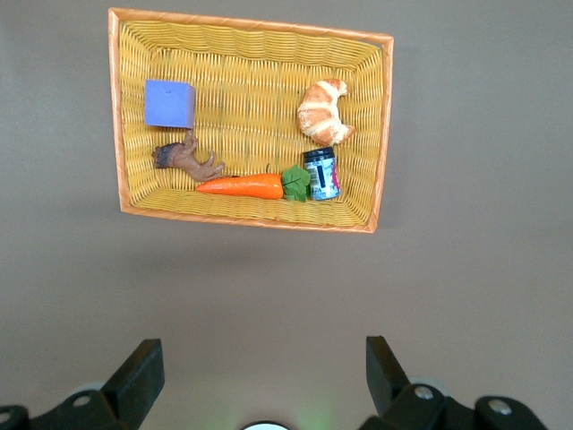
the yellow basket at (249, 69) distance to camera:
54cm.
the yellow basket at (249, 69) width, estimated:
39cm.
the purple block at (170, 100) camera range:
49cm.
the purple block at (170, 100) aperture needed:
7cm.
